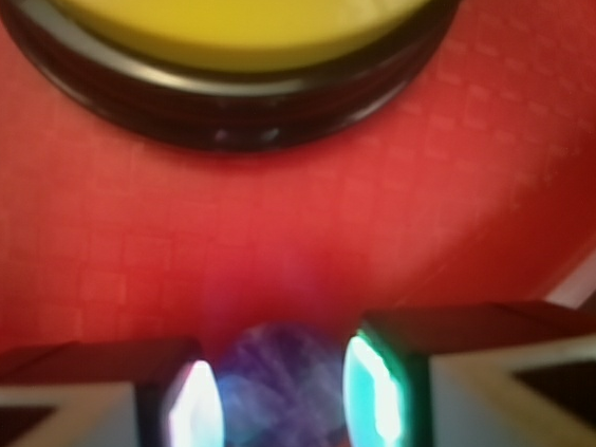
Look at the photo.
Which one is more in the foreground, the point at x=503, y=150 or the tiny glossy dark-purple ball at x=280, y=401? the tiny glossy dark-purple ball at x=280, y=401
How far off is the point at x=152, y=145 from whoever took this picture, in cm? 6.6 centimetres
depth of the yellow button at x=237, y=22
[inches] 1.6 inches
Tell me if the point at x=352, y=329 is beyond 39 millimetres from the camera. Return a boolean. true
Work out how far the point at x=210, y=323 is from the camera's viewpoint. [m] 0.071 metres
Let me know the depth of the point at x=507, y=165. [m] 0.080 metres
